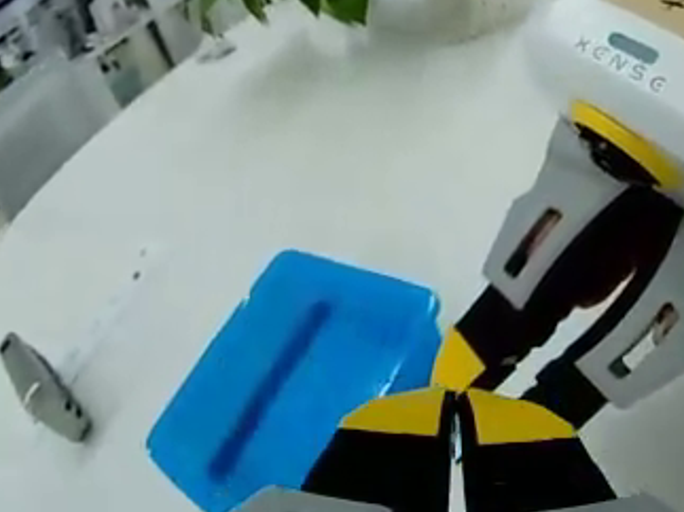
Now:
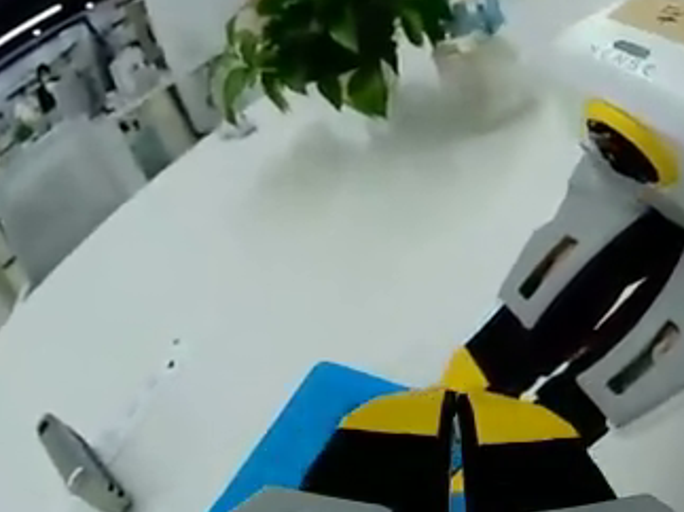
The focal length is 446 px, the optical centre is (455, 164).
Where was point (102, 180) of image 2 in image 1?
[80, 117]
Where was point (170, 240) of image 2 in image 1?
[143, 157]
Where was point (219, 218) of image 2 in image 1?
[193, 132]
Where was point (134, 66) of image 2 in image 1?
[114, 4]
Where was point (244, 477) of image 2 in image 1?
[197, 376]
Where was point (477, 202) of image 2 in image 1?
[456, 104]
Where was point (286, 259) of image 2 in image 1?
[258, 163]
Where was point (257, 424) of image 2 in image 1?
[219, 328]
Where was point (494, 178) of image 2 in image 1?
[474, 83]
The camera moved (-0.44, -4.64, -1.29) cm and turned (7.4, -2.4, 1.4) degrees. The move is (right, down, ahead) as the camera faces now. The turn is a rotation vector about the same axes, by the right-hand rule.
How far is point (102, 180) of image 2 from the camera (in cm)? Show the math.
Same point in image 1: (80, 117)
Lens distortion: too large to triangulate
Depth by eye ≈ 113.4 cm
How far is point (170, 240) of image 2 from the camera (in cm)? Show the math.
Same point in image 1: (143, 157)
Lens distortion: too large to triangulate
Depth by eye ≈ 60.3 cm
